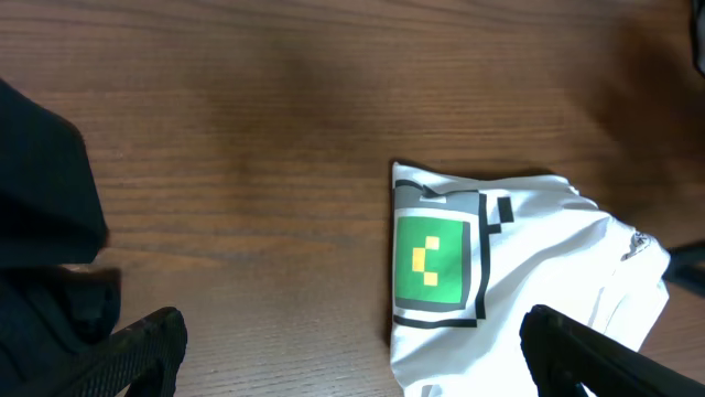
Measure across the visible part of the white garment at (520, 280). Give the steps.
Physical span ≈ 20.9 cm
Endpoints: (395, 280), (662, 282)
Span in the image = √((662 − 395)² + (282 − 280)²) = 267 px
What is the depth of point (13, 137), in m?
0.245
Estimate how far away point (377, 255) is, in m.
0.292
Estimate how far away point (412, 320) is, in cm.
25.0
